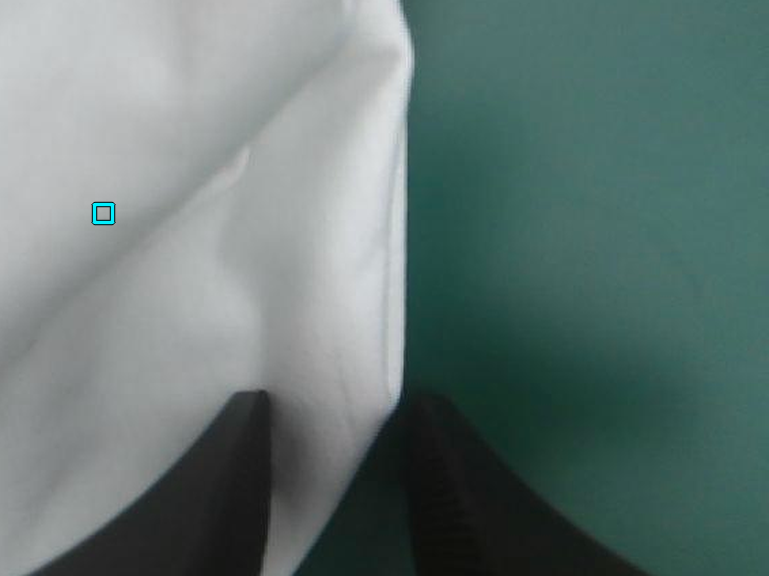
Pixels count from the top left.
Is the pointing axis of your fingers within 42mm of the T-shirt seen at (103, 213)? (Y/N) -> N
